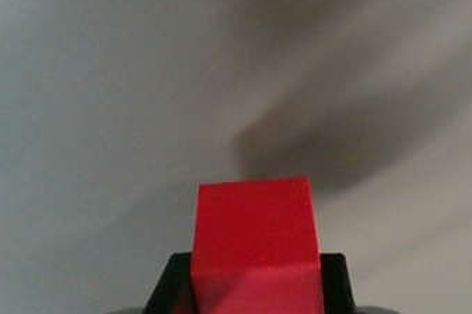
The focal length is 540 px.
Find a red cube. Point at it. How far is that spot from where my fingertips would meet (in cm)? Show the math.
Where the fingertips would meet: at (257, 281), depth ≈ 16.4 cm
Red cube: at (254, 260), depth ≈ 14.3 cm
Ahead = object depth − fingertip depth = 14.3 − 16.4 = -2.1 cm
Right of the fingertips ≈ 0.0 cm
Down from the fingertips ≈ -1.3 cm
Straight-line distance = √(ahead² + right² + down²) = √((-2.1)² + 0.0² + (-1.3)²) = 2.5 cm
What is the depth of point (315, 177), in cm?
19.1
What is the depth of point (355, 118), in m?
0.174
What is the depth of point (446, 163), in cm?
19.0
